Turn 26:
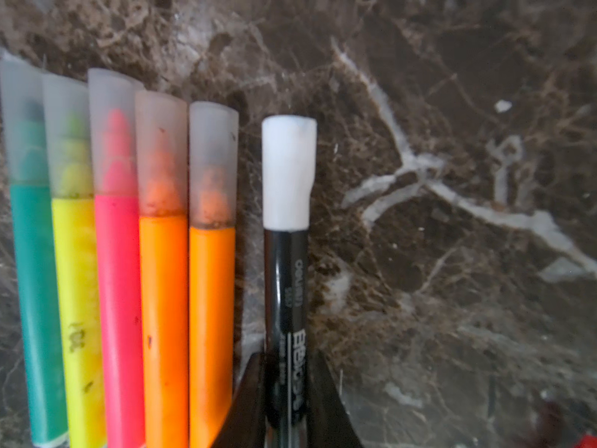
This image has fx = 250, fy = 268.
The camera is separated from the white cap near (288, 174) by 0.073 m.
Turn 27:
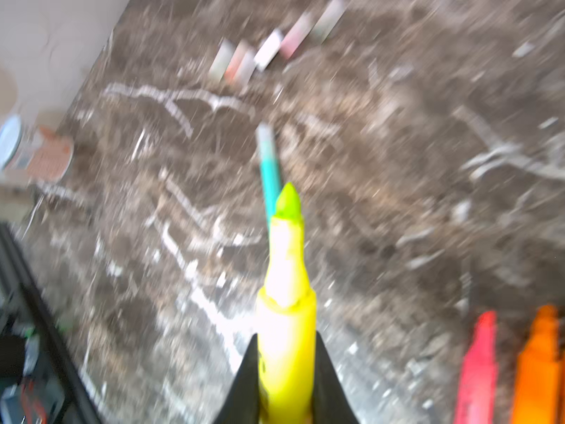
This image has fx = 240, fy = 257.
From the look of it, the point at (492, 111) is 0.171 m from the camera.
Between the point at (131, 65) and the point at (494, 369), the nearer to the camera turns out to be the point at (494, 369).
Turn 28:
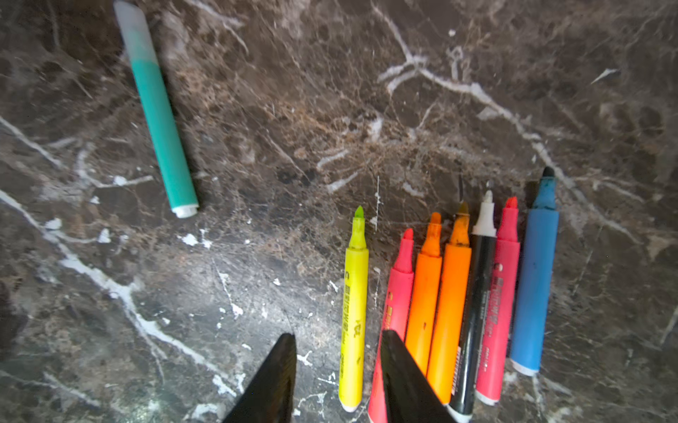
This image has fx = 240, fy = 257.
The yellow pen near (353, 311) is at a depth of 0.151 m.
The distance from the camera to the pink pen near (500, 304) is 0.147 m.
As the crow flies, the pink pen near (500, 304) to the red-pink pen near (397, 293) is 0.063 m.
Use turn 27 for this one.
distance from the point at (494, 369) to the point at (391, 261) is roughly 0.080 m
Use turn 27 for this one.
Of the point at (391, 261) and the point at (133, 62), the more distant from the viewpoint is the point at (133, 62).
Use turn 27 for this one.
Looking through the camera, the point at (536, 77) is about 0.165 m away.
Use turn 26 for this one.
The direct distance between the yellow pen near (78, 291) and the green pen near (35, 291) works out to 0.016 m.
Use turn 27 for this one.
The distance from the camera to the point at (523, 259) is 0.148 m.
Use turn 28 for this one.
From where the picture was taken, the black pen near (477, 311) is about 0.149 m away.
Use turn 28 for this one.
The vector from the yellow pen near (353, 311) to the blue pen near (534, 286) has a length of 0.113 m.
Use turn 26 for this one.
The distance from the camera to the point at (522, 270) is 0.090 m.
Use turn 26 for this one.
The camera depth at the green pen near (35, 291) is 0.085 m.
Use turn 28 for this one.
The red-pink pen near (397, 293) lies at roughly 0.152 m from the camera.
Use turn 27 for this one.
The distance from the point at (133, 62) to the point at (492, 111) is 0.463 m.
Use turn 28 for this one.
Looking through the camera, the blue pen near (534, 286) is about 0.147 m away.
